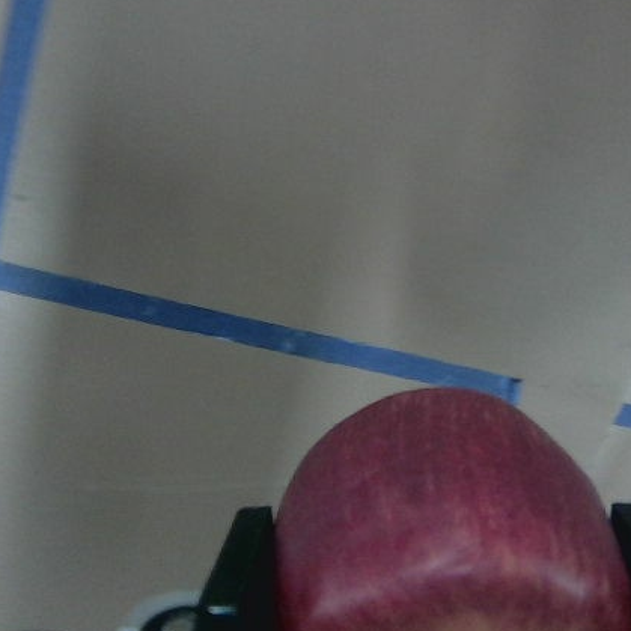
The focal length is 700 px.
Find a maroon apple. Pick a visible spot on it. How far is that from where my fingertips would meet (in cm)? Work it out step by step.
Where the fingertips would meet: at (439, 531), depth ~ 16.0 cm
Maroon apple: at (435, 518), depth ~ 11.5 cm
Ahead = object depth - fingertip depth = 11.5 - 16.0 = -4.5 cm
Right of the fingertips ~ -0.4 cm
Down from the fingertips ~ -1.8 cm
Straight-line distance = sqrt(ahead**2 + right**2 + down**2) = sqrt((-4.5)**2 + (-0.4)**2 + (-1.8)**2) = 4.9 cm
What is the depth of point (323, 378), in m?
0.254
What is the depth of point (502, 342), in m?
0.259
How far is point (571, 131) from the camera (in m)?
0.237
